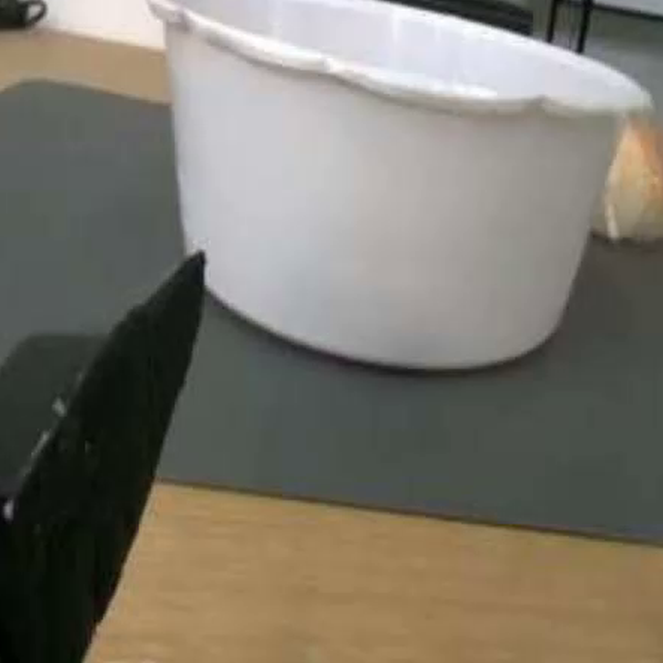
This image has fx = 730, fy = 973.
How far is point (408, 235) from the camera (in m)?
0.257
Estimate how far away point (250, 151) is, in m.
0.257
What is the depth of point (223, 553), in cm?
20.1
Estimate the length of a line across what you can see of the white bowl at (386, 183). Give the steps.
True size ≈ 17.0 cm
Opposite edges: (174, 136), (587, 229)
Size in the image = √((587 − 174)² + (229 − 136)²) = 423 px
